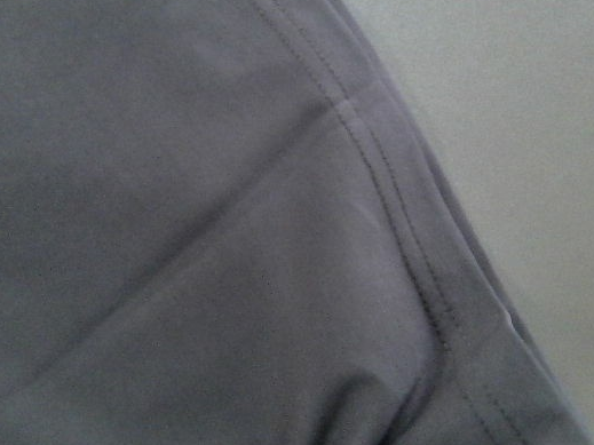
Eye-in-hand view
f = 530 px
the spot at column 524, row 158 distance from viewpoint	0.17 m
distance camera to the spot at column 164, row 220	0.18 m
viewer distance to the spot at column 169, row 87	0.18 m
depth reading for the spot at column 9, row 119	0.18 m
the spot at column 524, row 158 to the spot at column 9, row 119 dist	0.18 m
